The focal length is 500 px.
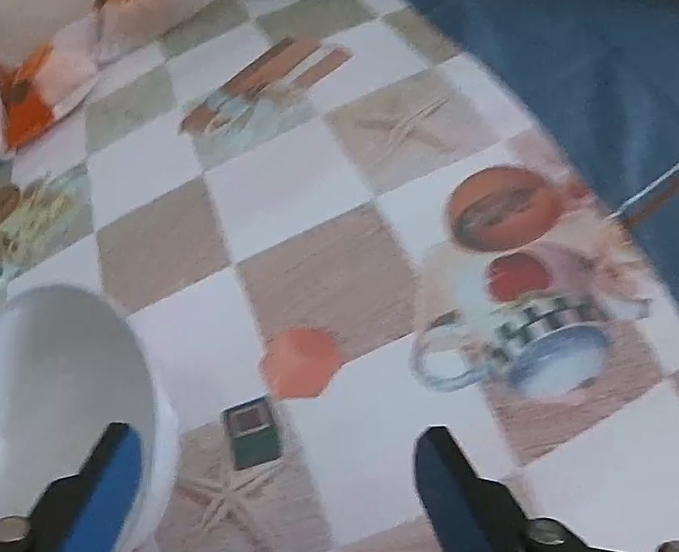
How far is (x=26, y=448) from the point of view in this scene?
16.2cm

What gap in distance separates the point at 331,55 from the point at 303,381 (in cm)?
18.7

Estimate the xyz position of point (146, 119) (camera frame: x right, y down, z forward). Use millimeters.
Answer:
(-115, -98, 276)

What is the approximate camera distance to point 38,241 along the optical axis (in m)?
0.249

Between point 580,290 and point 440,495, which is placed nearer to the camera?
point 440,495

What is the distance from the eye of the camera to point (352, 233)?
206 millimetres

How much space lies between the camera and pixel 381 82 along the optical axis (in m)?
0.246

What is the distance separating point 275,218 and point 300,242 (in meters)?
0.019

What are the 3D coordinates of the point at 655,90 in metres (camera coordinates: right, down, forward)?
(0.171, -0.098, 0.212)

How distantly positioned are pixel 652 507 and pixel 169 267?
0.728 ft

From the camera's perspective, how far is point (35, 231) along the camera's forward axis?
253mm

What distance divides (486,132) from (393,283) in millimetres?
88

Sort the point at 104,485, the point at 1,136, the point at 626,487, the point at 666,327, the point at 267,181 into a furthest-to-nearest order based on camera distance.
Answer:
1. the point at 1,136
2. the point at 267,181
3. the point at 666,327
4. the point at 626,487
5. the point at 104,485

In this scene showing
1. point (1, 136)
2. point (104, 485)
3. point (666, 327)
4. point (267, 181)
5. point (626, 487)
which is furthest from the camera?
point (1, 136)

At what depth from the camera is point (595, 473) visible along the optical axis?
0.143 metres

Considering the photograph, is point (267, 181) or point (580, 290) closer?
point (580, 290)

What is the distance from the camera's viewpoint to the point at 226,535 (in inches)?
6.19

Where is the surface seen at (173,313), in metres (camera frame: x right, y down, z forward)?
(-0.072, 0.016, 0.206)

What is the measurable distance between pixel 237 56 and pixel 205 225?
5.15 inches

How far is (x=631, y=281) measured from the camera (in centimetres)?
17.1

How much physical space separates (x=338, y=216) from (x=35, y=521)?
16.9cm

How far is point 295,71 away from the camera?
26.5 centimetres
